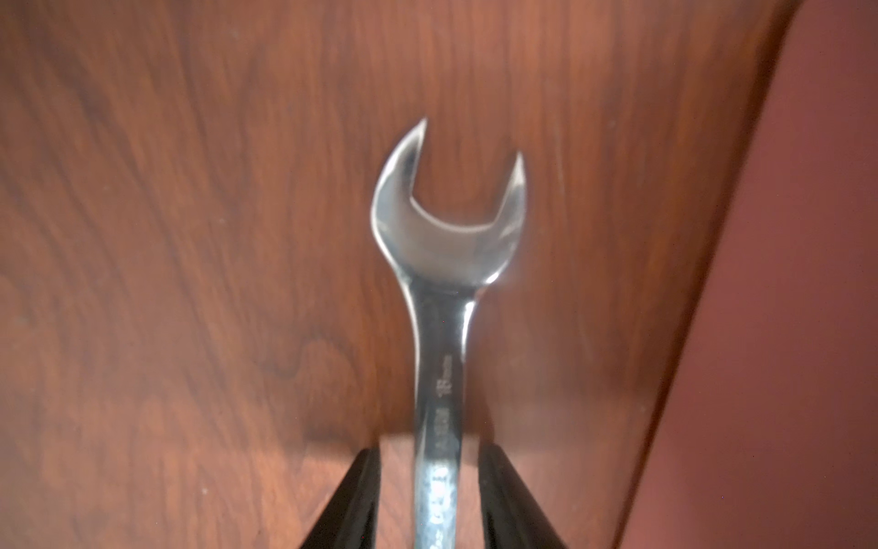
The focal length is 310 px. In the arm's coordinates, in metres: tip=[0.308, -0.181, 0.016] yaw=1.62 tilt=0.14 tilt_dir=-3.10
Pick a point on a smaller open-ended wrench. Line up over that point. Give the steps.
Smaller open-ended wrench: pixel (446, 260)
Spot straight below the gripper: (435, 450)
Offset right in the picture: about 0.003 m
Offset up in the picture: about 0.057 m
Picture right, in the arm's axes = (cos(yaw), sin(yaw)) = (cos(1.62), sin(1.62)) = (-0.049, 0.999)
Picture up, in the arm's axes = (-sin(yaw), cos(yaw)) = (-0.999, -0.049)
Move = offset right * picture right + offset up * picture up = 0.003 * (-0.049, 0.999) + 0.057 * (-0.999, -0.049) = (-0.057, 0.000) m
Target = tip + move = (0.308, -0.181) + (-0.057, 0.000) = (0.251, -0.181) m
Length of the move = sqrt((-0.057)^2 + 0.000^2) = 0.057 m
Lined up before the move (within 0.02 m)? 0.057 >= 0.02, so no
